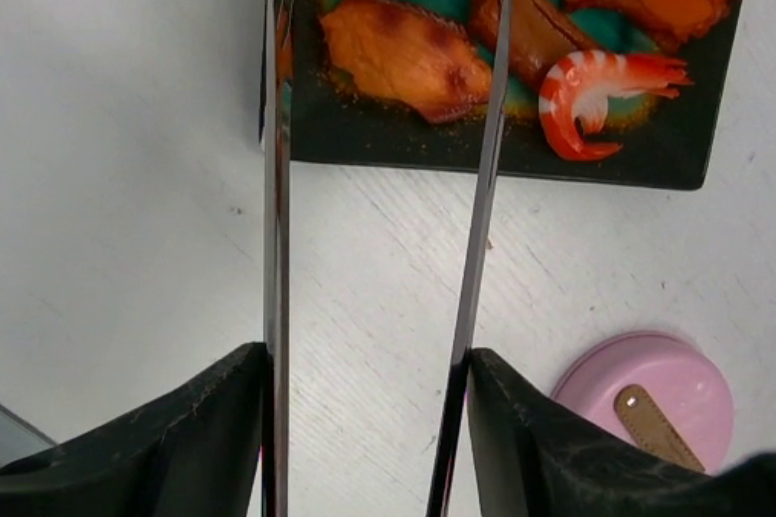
> What lateral offset do the fingertips have to make up to be aligned with the shrimp at column 580, row 80? No need to be exact.
8cm to the right
> How far is the shrimp at column 580, row 80 beyond where the jaws currently end, along the gripper axis? No need to be exact.
14cm
